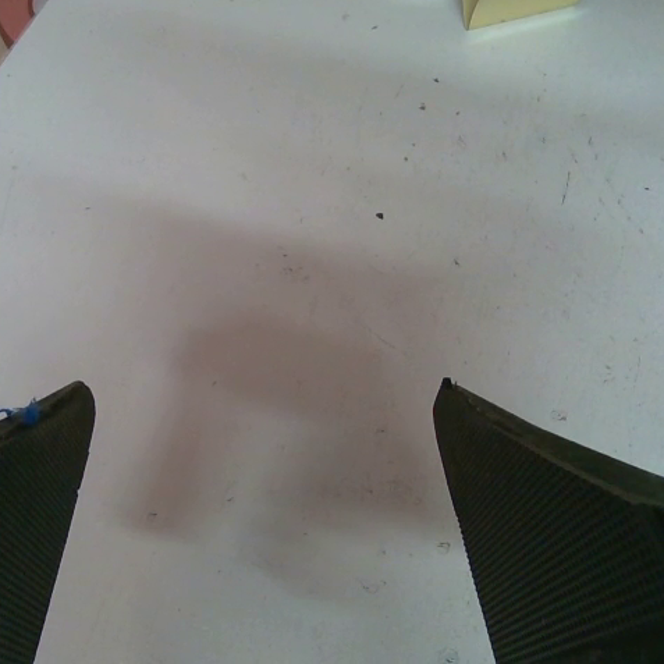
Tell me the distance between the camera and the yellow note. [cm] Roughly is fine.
Seen from the camera, the yellow note lies at a depth of 24 cm.
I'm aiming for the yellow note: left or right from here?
The yellow note is positioned to the gripper's right.
